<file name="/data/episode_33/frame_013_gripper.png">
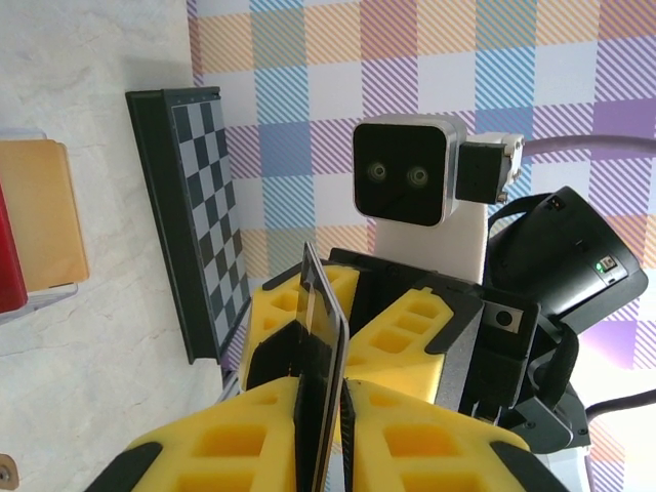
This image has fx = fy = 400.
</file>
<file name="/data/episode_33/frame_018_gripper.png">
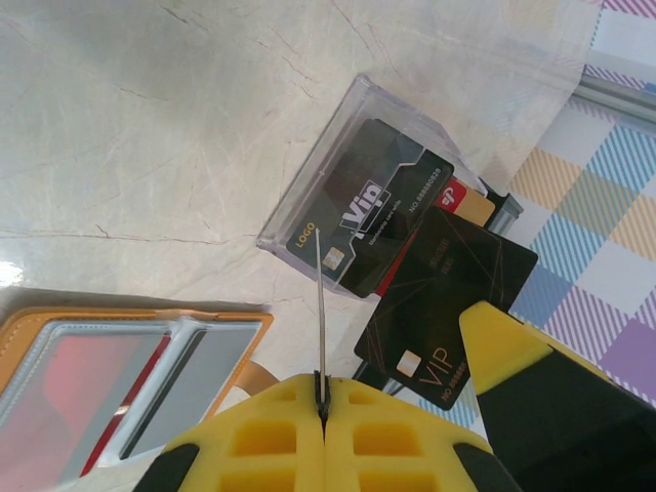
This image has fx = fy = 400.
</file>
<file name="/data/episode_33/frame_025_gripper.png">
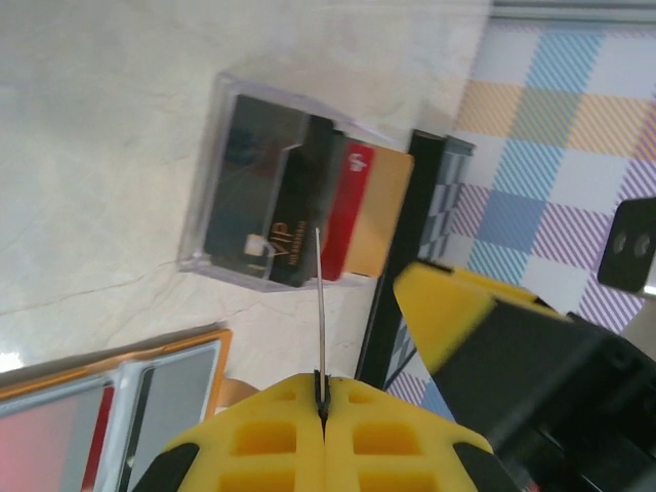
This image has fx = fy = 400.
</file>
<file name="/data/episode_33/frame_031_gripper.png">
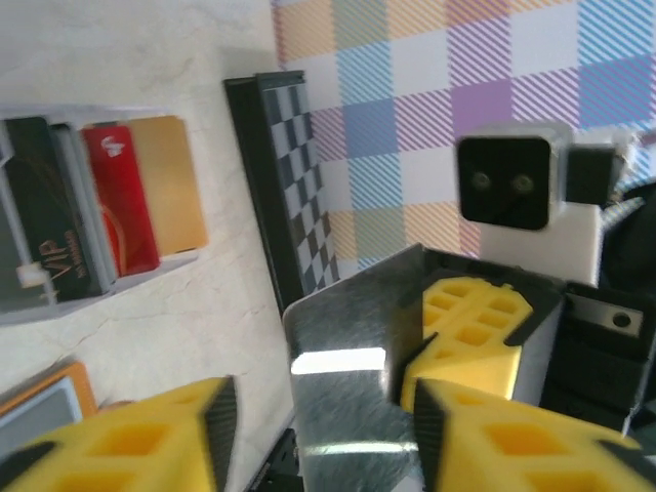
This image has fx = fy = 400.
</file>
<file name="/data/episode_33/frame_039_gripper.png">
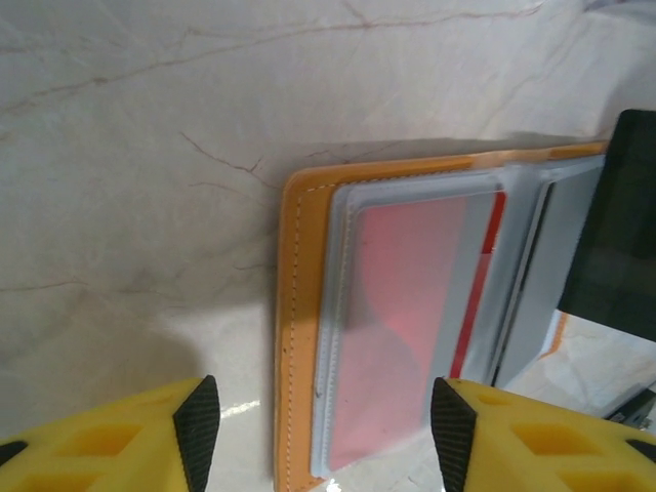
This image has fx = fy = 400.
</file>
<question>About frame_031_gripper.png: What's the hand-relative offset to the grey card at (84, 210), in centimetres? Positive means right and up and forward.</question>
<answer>-12.1, 0.0, 12.3</answer>
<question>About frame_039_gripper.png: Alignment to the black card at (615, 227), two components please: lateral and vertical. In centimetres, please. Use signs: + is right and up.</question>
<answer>11.4, 1.1</answer>
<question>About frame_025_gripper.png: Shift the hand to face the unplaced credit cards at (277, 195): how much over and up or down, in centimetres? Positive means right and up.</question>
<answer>-2.4, 0.4</answer>
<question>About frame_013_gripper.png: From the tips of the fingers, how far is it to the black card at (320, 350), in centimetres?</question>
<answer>1.9</answer>
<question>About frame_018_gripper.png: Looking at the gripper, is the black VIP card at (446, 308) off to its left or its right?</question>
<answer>right</answer>
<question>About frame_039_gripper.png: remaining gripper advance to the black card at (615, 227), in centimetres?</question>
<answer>7.5</answer>
